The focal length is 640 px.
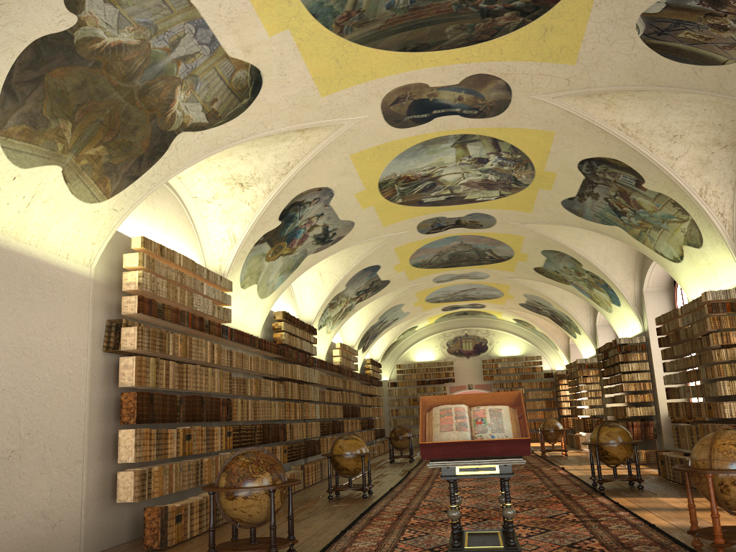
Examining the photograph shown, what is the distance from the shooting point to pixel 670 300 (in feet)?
65.3

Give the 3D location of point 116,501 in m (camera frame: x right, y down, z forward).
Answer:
(-3.72, 3.15, 9.43)

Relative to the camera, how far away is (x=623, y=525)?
9198mm

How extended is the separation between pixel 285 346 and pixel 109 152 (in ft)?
31.2

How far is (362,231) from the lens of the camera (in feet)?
59.9

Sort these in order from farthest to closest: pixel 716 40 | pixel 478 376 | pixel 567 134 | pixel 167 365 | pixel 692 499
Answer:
pixel 478 376
pixel 567 134
pixel 167 365
pixel 716 40
pixel 692 499

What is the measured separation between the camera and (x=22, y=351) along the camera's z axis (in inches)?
316

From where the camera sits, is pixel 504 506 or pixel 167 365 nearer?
pixel 504 506

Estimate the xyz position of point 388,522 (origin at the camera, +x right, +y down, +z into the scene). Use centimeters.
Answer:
(34, 388, 1055)

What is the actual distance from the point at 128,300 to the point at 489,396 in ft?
19.1

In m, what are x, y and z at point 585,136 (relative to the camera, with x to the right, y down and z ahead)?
(4.31, -3.03, 12.64)

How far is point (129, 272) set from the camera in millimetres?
10110

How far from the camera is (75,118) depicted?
8120 millimetres

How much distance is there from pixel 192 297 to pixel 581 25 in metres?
7.96

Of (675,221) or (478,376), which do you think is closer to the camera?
(675,221)

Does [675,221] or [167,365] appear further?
[675,221]

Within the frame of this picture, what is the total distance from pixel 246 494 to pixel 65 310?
372 cm

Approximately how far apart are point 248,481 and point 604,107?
8921 millimetres

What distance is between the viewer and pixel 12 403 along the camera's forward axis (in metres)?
7.78

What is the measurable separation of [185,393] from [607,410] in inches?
612

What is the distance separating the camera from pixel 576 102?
1158 centimetres

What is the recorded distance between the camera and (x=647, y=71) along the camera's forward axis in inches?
390

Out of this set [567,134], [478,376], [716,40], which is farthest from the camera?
[478,376]
